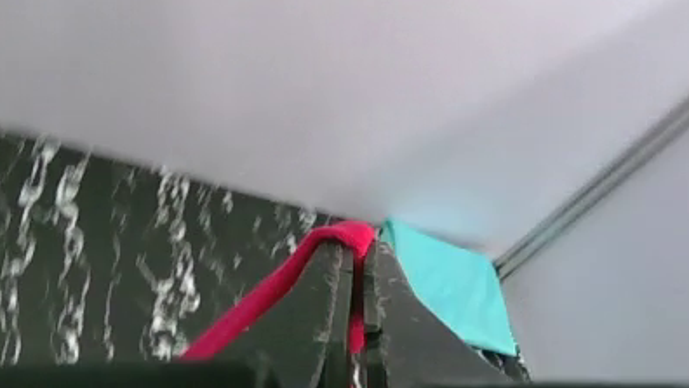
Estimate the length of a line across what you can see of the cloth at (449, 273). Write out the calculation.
Physical size ≈ 26.8 cm
Opposite edges: (396, 220), (514, 338)
Apparent size = √((514 − 396)² + (338 − 220)²) = 167 px
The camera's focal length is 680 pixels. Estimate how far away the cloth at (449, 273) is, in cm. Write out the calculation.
Distance from the camera = focal length × physical size ÷ apparent size = 680 × 26.8 ÷ 167 = 109.1 cm
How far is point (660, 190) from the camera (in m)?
1.046
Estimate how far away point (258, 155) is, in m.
0.945
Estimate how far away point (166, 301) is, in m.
0.785
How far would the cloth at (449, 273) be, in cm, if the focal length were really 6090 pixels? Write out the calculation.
Distance from the camera = focal length × physical size ÷ apparent size = 6090 × 26.8 ÷ 167 = 977.3 cm
